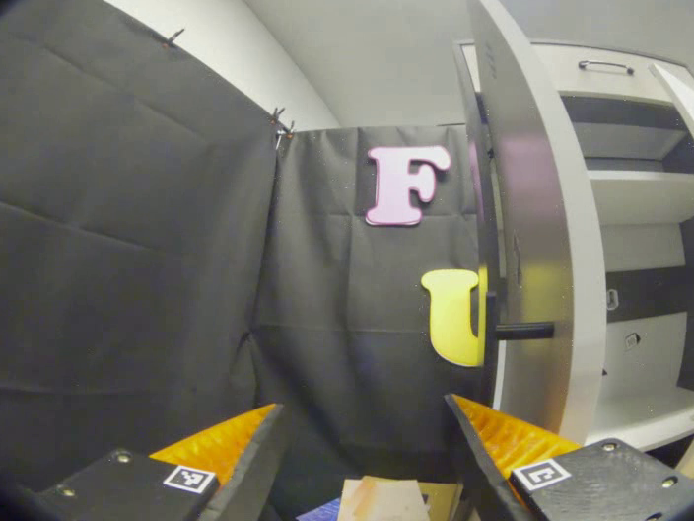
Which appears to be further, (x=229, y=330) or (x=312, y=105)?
(x=312, y=105)

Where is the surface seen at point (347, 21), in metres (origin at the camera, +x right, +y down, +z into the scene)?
(-0.013, -1.836, 1.551)

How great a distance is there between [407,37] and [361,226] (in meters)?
1.86

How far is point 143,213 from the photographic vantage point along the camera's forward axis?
0.61 metres

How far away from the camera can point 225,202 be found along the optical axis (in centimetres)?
85.6

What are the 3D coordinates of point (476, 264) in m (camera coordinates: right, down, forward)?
(0.326, 0.014, 0.747)

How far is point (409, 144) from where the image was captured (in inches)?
36.73

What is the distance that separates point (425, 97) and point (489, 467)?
9.598 feet

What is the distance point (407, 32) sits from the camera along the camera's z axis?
1599 mm

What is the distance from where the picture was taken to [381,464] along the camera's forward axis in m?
0.72

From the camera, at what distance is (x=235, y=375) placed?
0.80 m

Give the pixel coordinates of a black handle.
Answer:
[524,331]

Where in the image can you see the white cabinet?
(641, 215)

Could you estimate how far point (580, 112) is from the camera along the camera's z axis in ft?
1.27

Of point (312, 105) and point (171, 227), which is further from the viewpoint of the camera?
point (312, 105)

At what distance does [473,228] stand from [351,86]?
224.9cm

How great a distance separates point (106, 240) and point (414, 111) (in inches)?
111.57

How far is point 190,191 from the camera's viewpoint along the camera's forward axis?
0.74 metres
